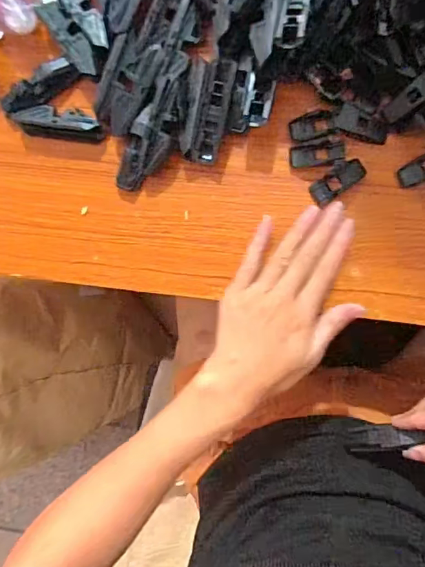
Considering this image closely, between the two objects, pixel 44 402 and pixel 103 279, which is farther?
pixel 44 402

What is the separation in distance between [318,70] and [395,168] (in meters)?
0.09

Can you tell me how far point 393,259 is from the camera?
344mm

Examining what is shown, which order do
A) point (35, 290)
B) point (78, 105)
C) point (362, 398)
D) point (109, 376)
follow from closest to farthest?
point (78, 105) < point (362, 398) < point (35, 290) < point (109, 376)

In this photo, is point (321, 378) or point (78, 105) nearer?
point (78, 105)

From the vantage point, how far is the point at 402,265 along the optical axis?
34.3cm

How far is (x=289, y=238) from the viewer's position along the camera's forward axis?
34.4 centimetres

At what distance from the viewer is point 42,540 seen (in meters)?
0.32

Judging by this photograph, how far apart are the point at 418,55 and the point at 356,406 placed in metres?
0.32

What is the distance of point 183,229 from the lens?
374 mm

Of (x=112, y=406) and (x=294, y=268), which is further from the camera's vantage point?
(x=112, y=406)

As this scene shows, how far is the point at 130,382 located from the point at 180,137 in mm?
664

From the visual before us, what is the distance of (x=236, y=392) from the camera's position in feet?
1.11

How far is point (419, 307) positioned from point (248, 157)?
0.17 meters

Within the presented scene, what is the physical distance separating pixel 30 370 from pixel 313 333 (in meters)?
0.56

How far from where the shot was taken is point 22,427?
0.78 metres

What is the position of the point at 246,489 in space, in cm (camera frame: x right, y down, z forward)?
(2.9, 17.5, 39.8)

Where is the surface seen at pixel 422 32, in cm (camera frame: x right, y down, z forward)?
(14.1, -16.8, 30.2)

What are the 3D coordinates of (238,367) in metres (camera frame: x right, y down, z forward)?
(0.019, 0.061, 0.340)

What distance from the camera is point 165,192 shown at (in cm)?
37.2

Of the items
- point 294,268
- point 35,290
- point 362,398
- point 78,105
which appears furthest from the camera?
point 35,290

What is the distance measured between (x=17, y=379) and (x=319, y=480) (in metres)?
0.52

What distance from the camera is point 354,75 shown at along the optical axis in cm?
32.5
